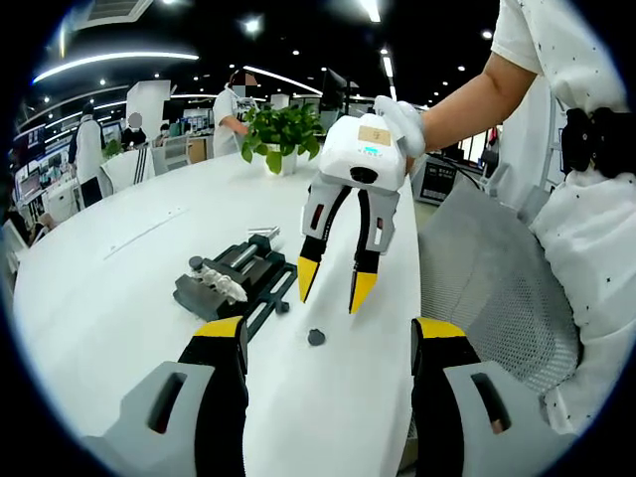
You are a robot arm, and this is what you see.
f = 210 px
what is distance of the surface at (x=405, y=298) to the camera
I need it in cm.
Roughly 28.1 cm.

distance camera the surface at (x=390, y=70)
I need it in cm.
Roughly 336.9 cm.

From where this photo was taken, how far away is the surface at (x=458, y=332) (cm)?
Roughly 7.9 cm.

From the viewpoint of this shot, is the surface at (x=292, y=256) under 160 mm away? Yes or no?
No.

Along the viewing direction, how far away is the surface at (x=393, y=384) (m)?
Roughly 0.166 m.

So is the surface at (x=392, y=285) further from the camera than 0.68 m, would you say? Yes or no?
No.

